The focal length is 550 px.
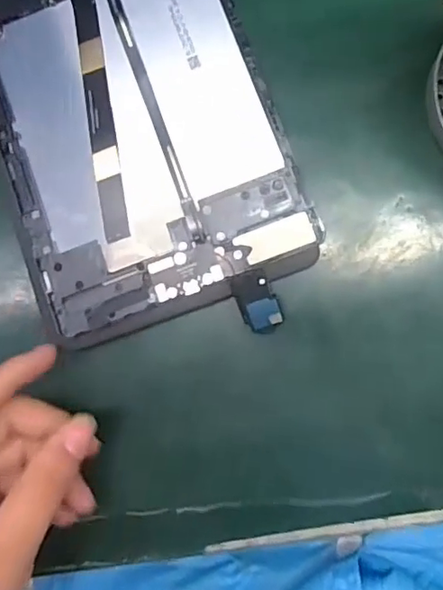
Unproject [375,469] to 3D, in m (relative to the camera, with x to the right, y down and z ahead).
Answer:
(0.083, 0.091, 0.314)

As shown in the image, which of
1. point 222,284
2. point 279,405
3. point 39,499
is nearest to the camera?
point 39,499

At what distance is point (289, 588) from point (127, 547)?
0.434 ft

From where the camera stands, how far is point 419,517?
311 millimetres

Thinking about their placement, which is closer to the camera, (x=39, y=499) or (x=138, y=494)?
(x=39, y=499)

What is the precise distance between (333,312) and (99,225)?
0.139m

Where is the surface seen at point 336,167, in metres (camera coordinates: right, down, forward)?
(0.067, -0.074, 0.307)

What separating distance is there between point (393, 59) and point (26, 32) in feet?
0.700

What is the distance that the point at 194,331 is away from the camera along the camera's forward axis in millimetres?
318

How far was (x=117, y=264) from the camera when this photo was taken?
29.5 centimetres

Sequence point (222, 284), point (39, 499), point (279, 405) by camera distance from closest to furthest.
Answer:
1. point (39, 499)
2. point (222, 284)
3. point (279, 405)

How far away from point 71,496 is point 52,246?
0.125 metres

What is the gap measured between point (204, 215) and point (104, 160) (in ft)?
0.210

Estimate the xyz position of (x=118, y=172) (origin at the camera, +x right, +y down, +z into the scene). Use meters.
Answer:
(-0.056, -0.068, 0.295)

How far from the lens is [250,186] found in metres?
0.284

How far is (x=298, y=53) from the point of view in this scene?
30.4cm

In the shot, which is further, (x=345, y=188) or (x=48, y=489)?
(x=345, y=188)

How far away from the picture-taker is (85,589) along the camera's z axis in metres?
0.429

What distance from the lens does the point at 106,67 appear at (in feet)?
0.954

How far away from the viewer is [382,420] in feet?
1.031

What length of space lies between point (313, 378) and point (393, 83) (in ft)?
0.577

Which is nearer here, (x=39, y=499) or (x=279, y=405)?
(x=39, y=499)

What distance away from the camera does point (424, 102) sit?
0.982ft
